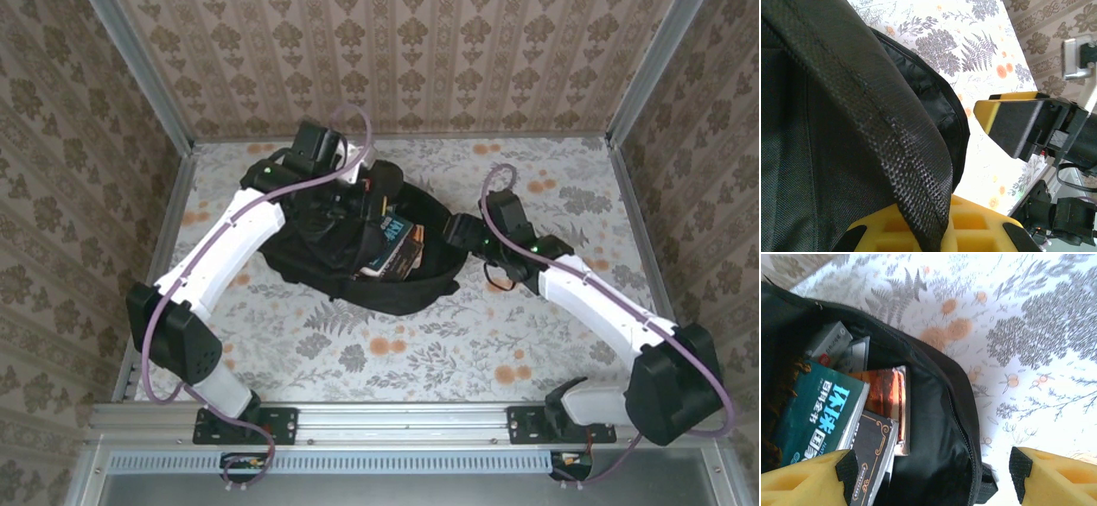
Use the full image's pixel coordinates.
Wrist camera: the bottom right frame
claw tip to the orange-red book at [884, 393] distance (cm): 17
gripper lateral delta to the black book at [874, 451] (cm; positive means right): -6
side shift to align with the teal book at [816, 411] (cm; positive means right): -13
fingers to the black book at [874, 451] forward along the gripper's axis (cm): 9
